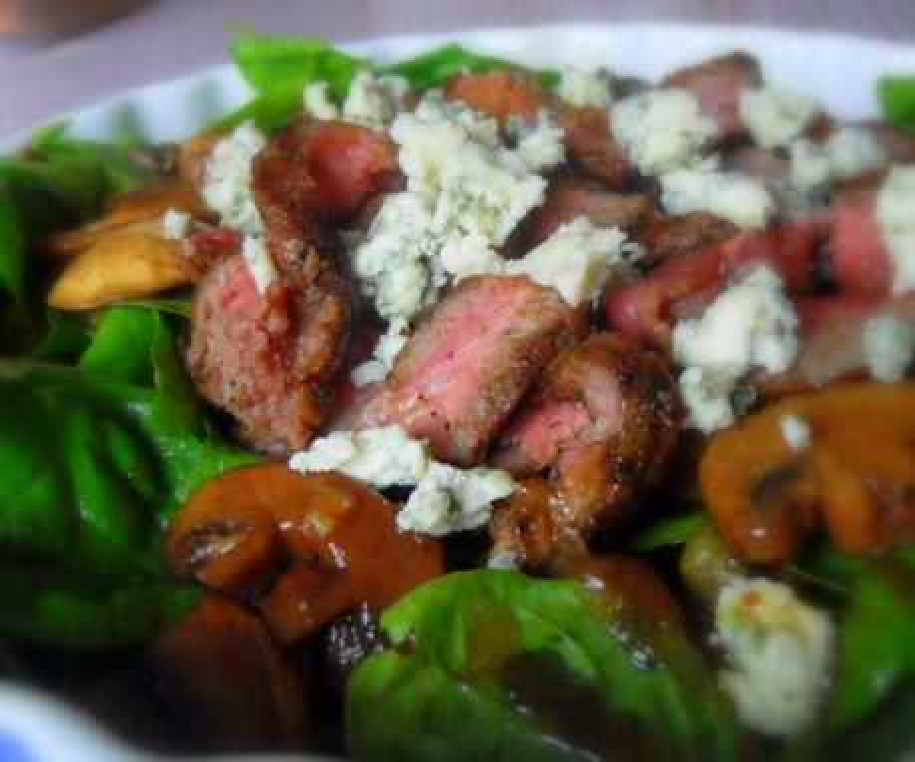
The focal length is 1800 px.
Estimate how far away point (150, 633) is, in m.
0.30
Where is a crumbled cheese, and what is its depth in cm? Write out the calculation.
Pixel: (411, 469)
Edge pixels: (311, 443), (491, 505)
Size in the image = sqrt((491 - 311)**2 + (505 - 443)**2) = 190 px
True size ~ 3.3 cm
Depth = focal length * true size / size in the image = 1800 * 3.3 / 190 = 31.3 cm
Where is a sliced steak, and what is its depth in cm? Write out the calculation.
Pixel: (280, 322)
Edge pixels: (260, 449), (296, 122)
Size in the image = sqrt((296 - 260)**2 + (449 - 122)**2) = 329 px
True size ~ 6.0 cm
Depth = focal length * true size / size in the image = 1800 * 6.0 / 329 = 32.8 cm
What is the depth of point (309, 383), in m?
0.33
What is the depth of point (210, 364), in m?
0.34
